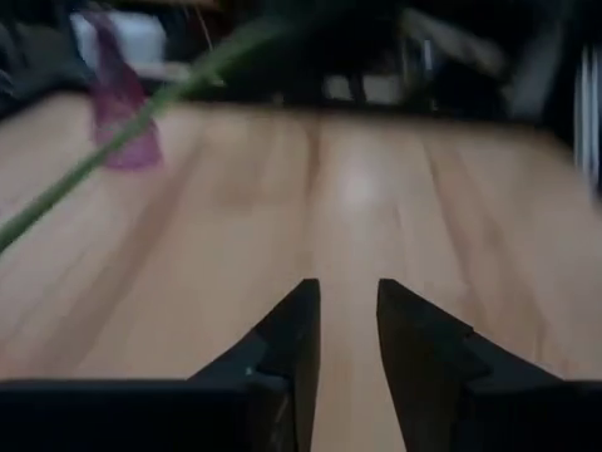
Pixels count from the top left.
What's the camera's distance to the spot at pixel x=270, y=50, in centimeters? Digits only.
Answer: 16.5
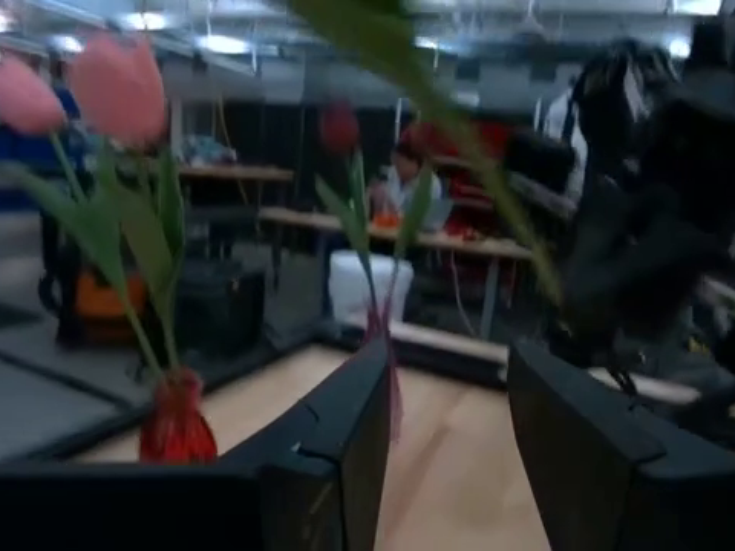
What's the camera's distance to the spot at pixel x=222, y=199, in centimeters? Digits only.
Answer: 409.1
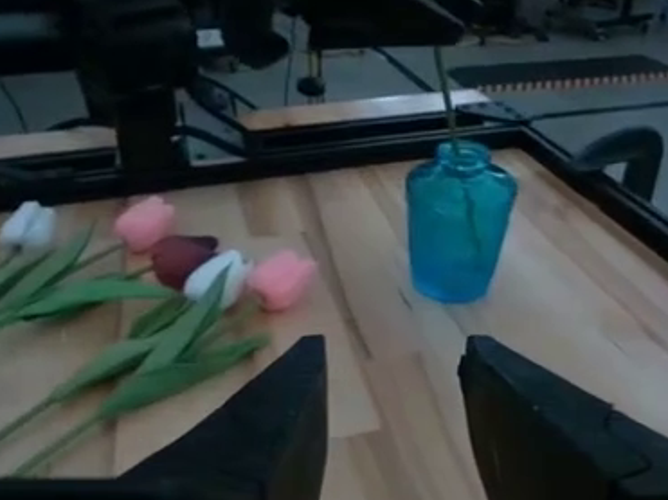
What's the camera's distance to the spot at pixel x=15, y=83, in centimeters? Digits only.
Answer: 82.5
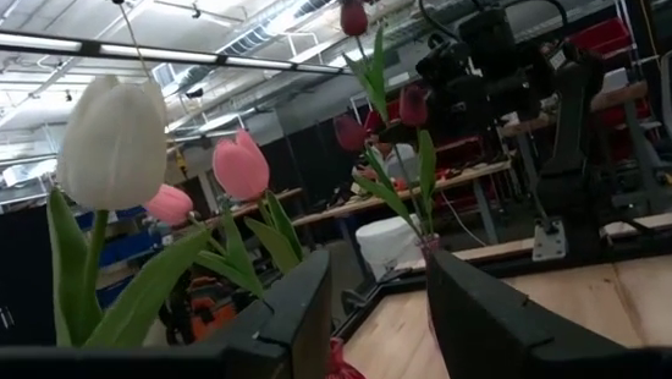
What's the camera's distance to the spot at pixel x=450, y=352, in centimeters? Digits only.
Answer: 8.9
